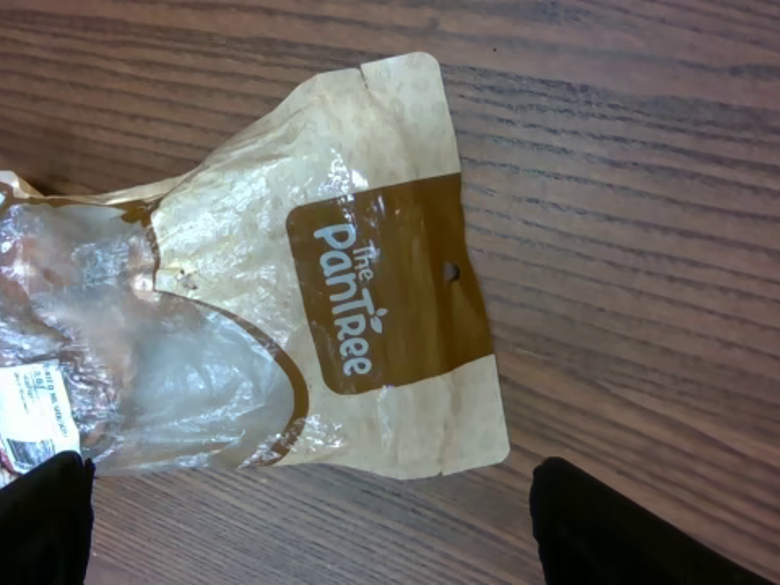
With respect to the gripper tips, the lateral displacement of the white barcode label is 116 mm to the left.
The approach depth from the fingertips to the white barcode label is about 95 mm.
